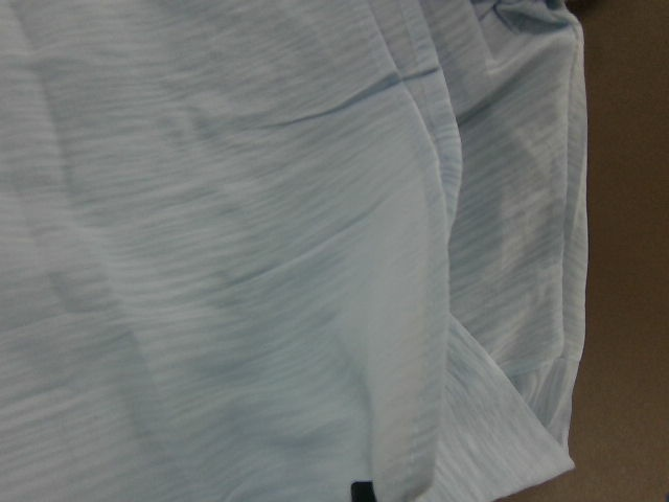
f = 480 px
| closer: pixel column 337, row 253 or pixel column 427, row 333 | Pixel column 427, row 333. |
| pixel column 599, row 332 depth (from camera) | 225 mm. |
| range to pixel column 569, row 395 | 225 mm. |
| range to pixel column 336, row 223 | 219 mm. |
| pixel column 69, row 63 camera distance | 221 mm. |
